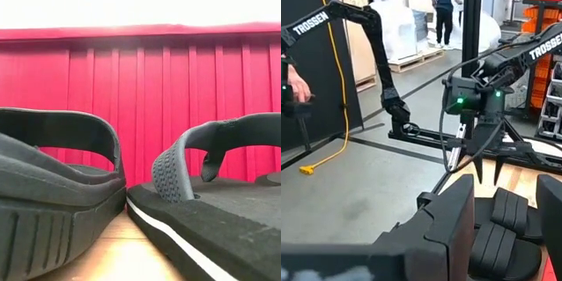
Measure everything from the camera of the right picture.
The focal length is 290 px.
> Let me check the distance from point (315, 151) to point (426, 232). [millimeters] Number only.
2485
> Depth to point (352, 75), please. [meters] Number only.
2.620
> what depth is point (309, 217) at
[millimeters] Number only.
1777
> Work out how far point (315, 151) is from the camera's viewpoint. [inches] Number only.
95.0
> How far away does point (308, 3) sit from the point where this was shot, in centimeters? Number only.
222.9
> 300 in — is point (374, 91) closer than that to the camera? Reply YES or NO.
YES
